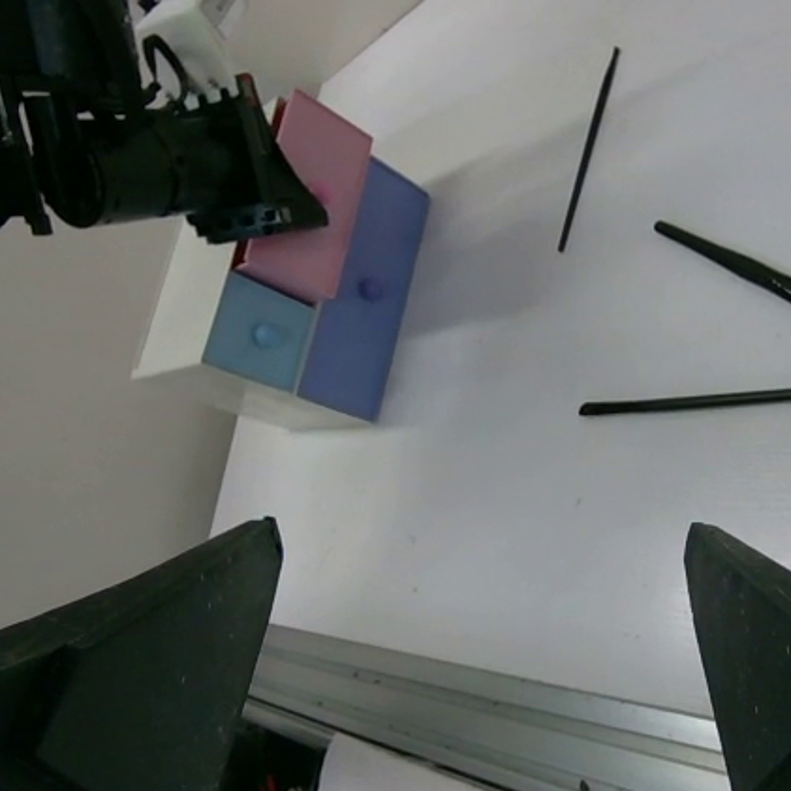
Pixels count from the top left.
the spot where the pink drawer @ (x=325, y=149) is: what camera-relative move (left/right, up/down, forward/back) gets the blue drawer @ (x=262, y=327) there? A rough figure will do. right 0.06 m; up 0.12 m; back 0.04 m
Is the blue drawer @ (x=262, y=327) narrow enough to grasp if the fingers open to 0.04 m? no
